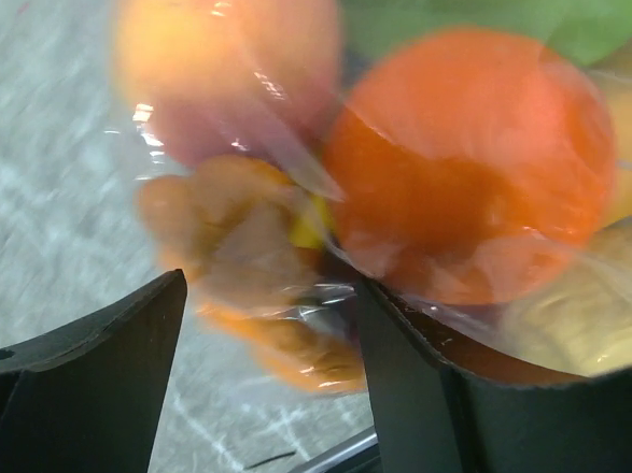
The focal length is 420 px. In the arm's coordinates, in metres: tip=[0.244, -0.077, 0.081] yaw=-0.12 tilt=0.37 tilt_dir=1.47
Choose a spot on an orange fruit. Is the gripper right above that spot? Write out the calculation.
Orange fruit: at (471, 151)
Where the gripper would land: (270, 272)
Offset right in the picture ≈ 0.066 m
Offset up in the picture ≈ 0.045 m
Picture right, in the arm's axes = (cos(yaw), sin(yaw)) = (cos(-0.12), sin(-0.12)) = (0.993, -0.120)
Picture up, in the arm's axes = (-sin(yaw), cos(yaw)) = (0.120, 0.993)
Move = offset right * picture right + offset up * picture up = 0.066 * (0.993, -0.120) + 0.045 * (0.120, 0.993) = (0.071, 0.037) m
Target = tip + move = (0.244, -0.077) + (0.071, 0.037) = (0.315, -0.040) m
Distance to move = sqrt(0.071^2 + 0.037^2) = 0.080 m
Lined up (within 0.02 m)? 0.080 >= 0.02, so no
